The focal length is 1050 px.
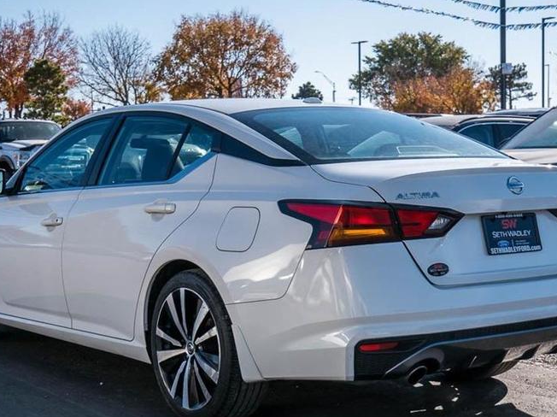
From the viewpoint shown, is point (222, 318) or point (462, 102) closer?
point (222, 318)

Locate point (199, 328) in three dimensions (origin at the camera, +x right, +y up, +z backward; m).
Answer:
(-0.38, -0.58, -5.09)

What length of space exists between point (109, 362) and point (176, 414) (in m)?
1.51

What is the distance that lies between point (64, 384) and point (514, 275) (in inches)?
108

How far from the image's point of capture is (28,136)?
23.7 metres

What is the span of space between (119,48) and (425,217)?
5575 centimetres

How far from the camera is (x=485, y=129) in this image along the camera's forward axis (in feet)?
51.6

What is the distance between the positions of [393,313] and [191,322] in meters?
1.15

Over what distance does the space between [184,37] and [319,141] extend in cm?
5258

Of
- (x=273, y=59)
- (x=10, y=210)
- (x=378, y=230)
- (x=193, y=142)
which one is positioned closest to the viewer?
(x=378, y=230)

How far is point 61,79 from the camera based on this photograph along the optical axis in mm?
60412

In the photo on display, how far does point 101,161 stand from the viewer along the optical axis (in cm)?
607

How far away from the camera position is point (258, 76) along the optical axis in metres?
57.8

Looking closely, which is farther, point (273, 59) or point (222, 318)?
point (273, 59)

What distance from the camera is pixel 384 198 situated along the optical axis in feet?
14.9

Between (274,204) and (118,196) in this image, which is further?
(118,196)

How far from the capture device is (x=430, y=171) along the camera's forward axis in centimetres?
472

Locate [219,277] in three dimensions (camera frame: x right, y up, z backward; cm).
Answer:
(-28, -32, -487)

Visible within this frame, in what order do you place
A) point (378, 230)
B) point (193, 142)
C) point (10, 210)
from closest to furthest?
1. point (378, 230)
2. point (193, 142)
3. point (10, 210)

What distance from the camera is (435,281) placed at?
14.9 ft

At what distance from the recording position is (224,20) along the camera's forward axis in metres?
58.6

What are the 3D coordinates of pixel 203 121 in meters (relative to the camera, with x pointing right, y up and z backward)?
(-0.39, 0.45, -5.50)

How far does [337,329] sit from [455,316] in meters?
0.52
